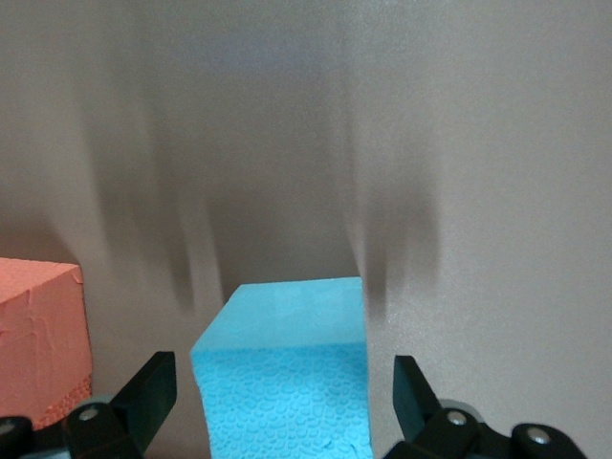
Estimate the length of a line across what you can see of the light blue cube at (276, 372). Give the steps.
Physical span ≈ 5.5 cm
Edge pixels: (195, 377), (366, 367)
Span in pixels = sqrt((366 - 195)^2 + (377 - 367)^2) = 171 px
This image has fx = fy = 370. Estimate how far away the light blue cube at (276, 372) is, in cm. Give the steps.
Depth = focal length * physical span / span in pixels = 370 * 5.5 / 171 = 11.9 cm
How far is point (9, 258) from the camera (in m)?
0.189
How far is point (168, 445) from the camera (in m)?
0.207
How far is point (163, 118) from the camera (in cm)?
16.5
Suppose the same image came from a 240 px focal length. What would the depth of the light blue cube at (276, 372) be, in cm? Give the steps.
Depth = focal length * physical span / span in pixels = 240 * 5.5 / 171 = 7.7 cm
